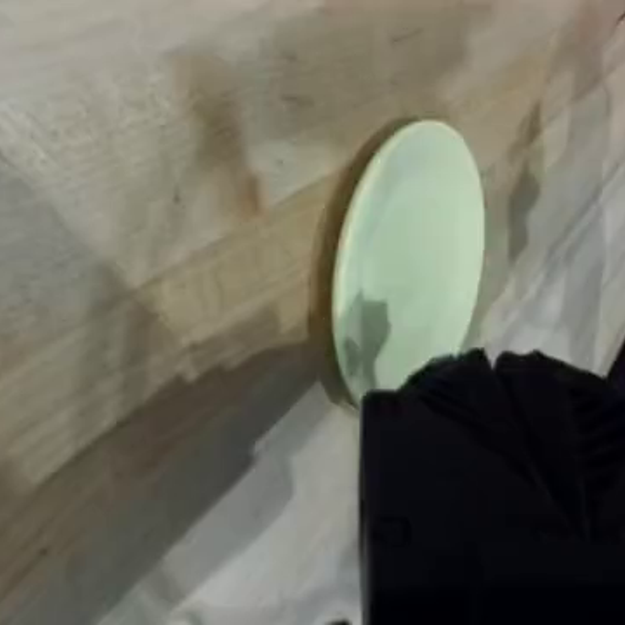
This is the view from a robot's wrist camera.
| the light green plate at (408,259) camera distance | 24.7 cm |
